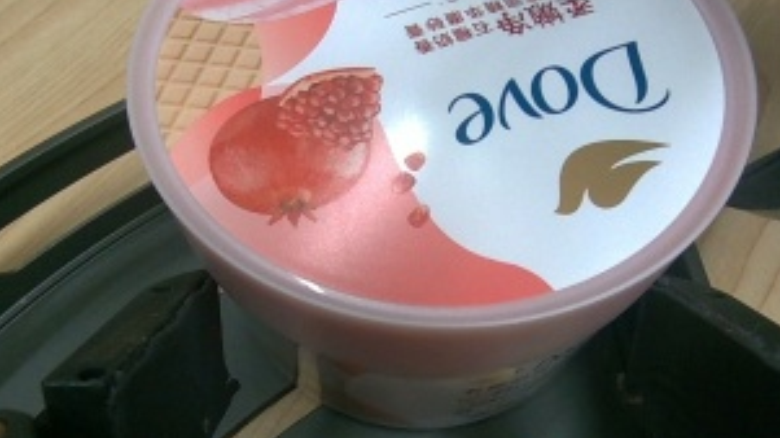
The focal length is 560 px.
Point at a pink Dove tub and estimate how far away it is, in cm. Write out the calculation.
Location: (465, 164)
Edges: (167, 202), (724, 202)
Apparent span = 724 − 167 = 557 px
Actual span ≈ 7.8 cm
Distance from the camera = focal length × actual span / apparent span = 560 × 7.8 / 557 = 7.8 cm
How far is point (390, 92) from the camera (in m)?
0.085
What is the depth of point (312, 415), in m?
0.135
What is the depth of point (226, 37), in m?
0.090
